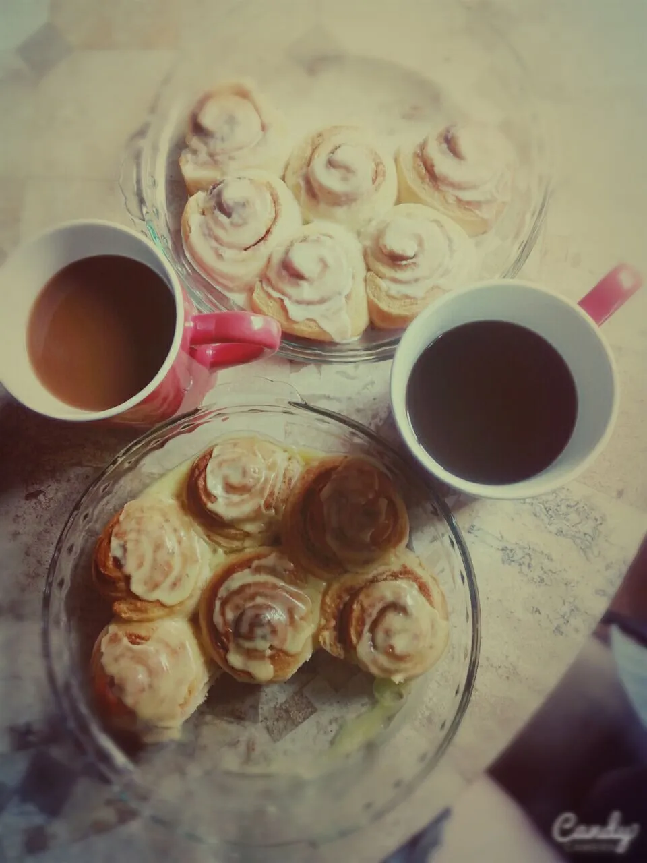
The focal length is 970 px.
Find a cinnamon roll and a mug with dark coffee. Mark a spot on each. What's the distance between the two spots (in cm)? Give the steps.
Cinnamon roll: pixel (237, 228), depth ≈ 48.8 cm
Mug with dark coffee: pixel (508, 384), depth ≈ 45.3 cm
Difference across the image ≈ 15.2 cm
Depth difference = 48.8 - 45.3 = 3.5 cm
Straight-line distance = sqrt(difference across the image^2 + depth difference^2) = sqrt(15.2^2 + 3.5^2) = 15.6 cm
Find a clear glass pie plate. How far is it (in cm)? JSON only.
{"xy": [277, 727], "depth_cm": 47.5}
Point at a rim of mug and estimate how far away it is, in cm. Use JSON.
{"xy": [430, 462], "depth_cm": 41.4}
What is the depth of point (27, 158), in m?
0.55
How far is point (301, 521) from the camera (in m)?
0.47
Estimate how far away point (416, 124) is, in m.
0.54
